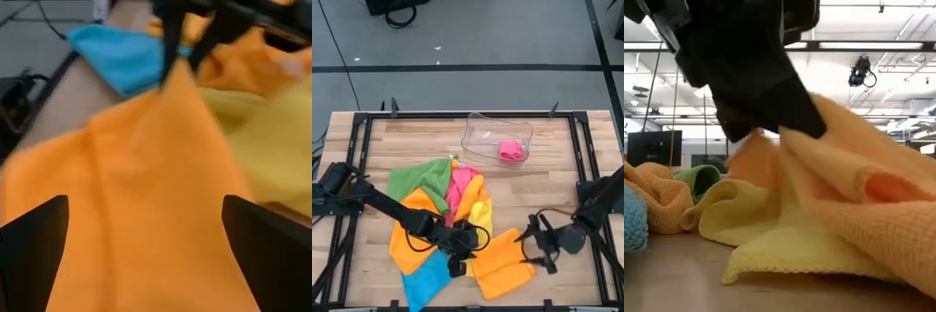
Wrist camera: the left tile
Operator: How far do the arm's fingertips sit from the cloth at (x=134, y=199)?
Robot: About 10.2 cm.
